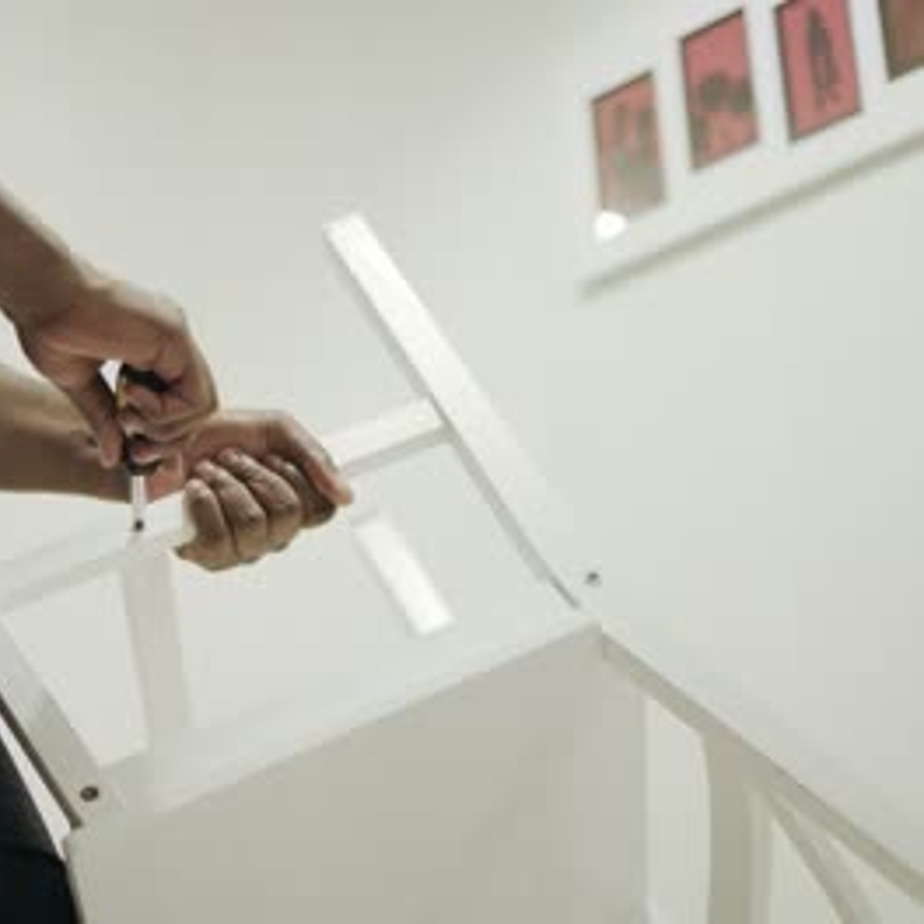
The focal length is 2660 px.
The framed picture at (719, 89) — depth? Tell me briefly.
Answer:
Relative to the camera, the framed picture at (719, 89) sits at a depth of 402 cm.
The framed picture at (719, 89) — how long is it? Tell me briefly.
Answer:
Physically, the framed picture at (719, 89) is about 22 cm in length.
